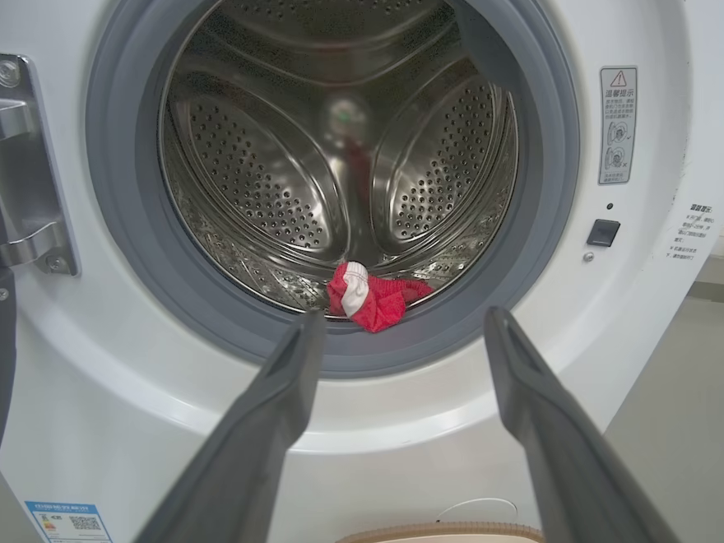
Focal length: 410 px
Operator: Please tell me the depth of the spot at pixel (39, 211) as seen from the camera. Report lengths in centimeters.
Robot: about 26.3 cm
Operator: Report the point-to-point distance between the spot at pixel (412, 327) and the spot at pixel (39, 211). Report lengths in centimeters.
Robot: about 28.6 cm
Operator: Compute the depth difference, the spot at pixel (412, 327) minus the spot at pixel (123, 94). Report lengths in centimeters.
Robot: about 13.5 cm
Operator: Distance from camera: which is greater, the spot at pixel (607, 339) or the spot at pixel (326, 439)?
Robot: the spot at pixel (326, 439)
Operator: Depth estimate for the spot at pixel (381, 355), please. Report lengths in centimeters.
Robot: about 35.7 cm
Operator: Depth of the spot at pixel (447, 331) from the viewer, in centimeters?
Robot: about 34.7 cm
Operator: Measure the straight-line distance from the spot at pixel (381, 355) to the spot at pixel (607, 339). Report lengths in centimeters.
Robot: about 20.0 cm
